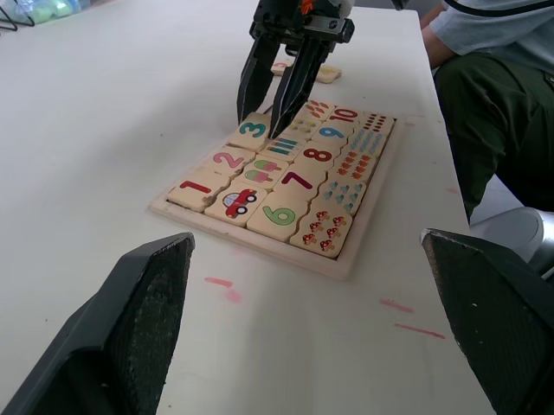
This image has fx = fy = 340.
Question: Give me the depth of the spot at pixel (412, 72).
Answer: 42 centimetres.

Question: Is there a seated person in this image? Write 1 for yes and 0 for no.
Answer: 1

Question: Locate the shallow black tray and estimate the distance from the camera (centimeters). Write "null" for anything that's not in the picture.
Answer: null

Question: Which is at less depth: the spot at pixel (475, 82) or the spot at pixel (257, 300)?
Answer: The spot at pixel (257, 300).

